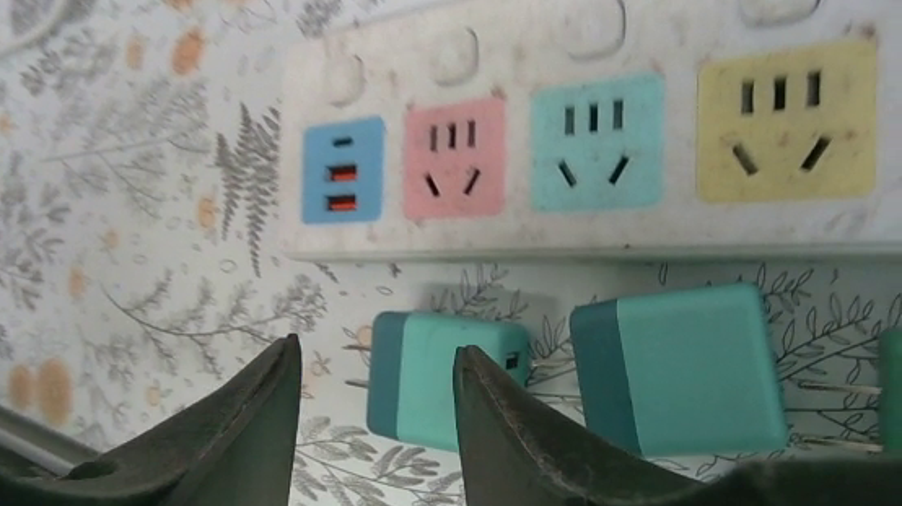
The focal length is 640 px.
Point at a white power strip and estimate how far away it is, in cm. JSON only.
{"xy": [593, 134], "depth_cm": 16.6}
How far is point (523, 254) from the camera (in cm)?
17.9
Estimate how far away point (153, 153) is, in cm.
32.5
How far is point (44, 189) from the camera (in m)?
0.387
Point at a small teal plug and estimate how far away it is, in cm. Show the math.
Position in the image: (440, 375)
Edges: (439, 448), (455, 316)
Size in pixels = √((455 − 439)² + (448 − 316)²) = 133 px
True size ≈ 4.1 cm
Distance = focal length × true size ÷ size in pixels = 640 × 4.1 ÷ 133 = 19.7 cm
